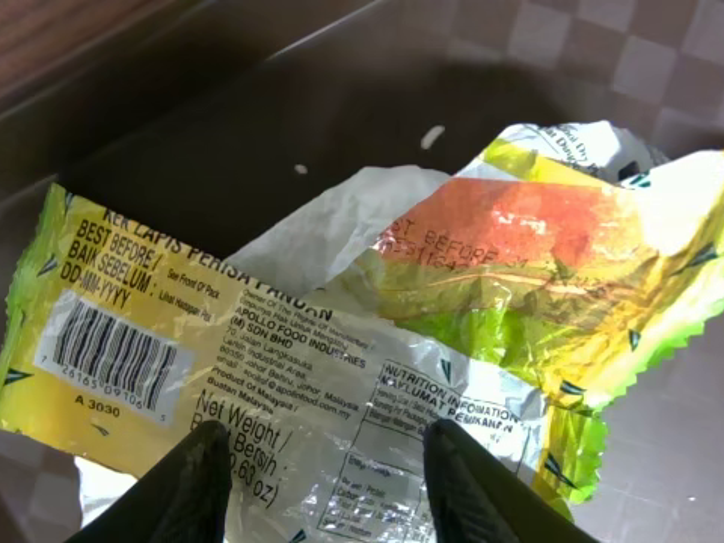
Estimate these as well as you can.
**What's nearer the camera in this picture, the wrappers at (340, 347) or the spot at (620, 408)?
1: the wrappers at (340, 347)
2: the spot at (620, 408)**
1

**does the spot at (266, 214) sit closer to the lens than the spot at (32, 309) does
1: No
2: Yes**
1

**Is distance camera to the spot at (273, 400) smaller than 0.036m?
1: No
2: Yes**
1

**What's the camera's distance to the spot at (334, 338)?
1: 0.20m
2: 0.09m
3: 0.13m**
2

